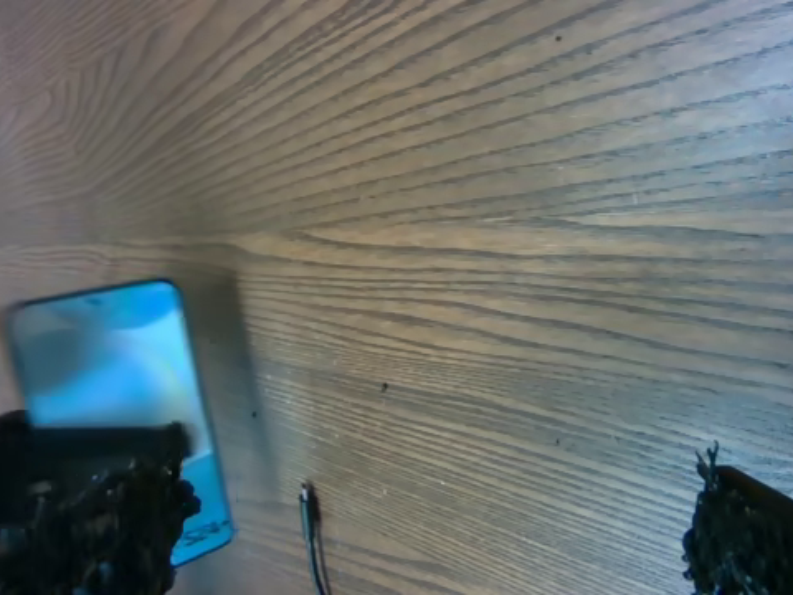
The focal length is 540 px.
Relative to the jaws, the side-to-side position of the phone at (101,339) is 16.5 centimeters to the left.
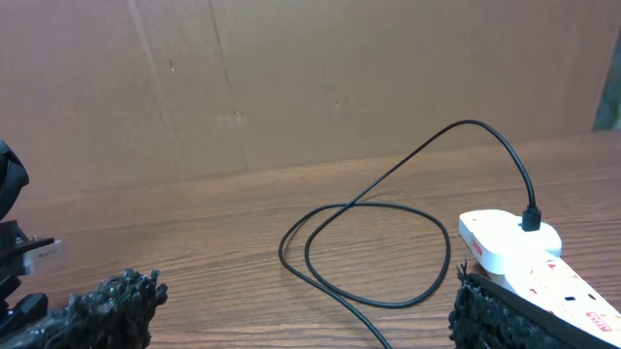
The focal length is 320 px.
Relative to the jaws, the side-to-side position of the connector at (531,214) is 20.1 centimeters to the right.
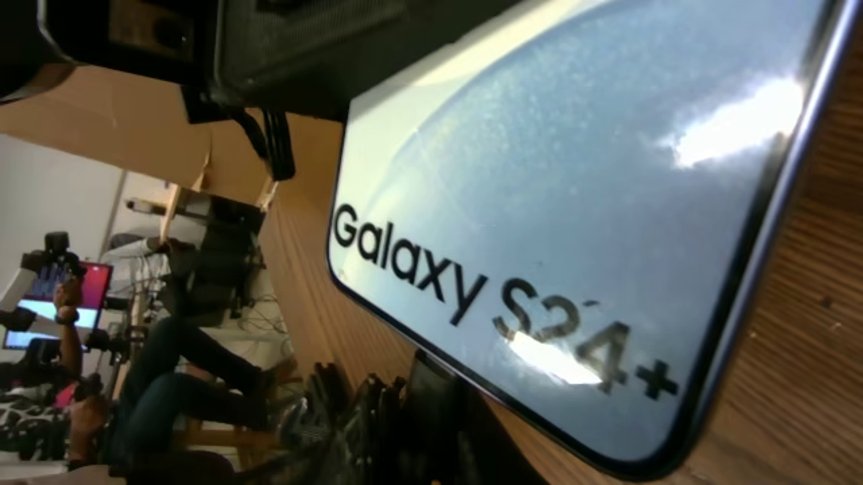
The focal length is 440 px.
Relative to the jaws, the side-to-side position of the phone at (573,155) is 1.8 centimeters to the right.
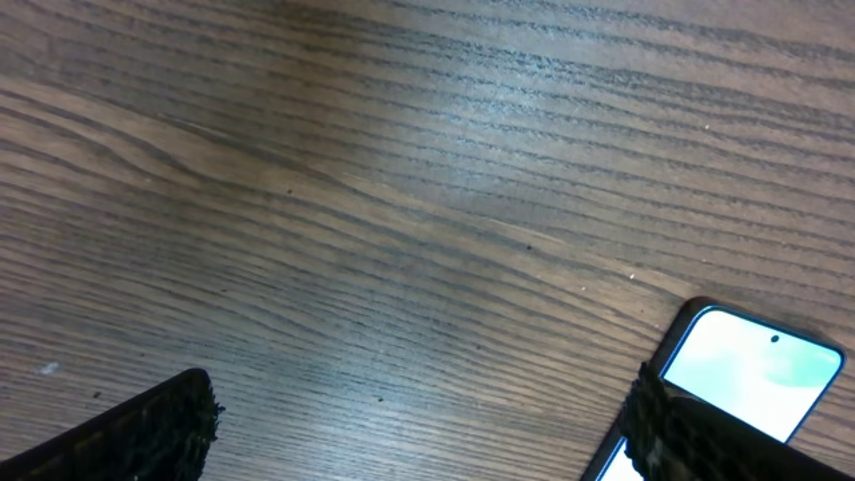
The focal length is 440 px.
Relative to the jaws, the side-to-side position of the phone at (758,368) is 13.6 centimeters to the right.
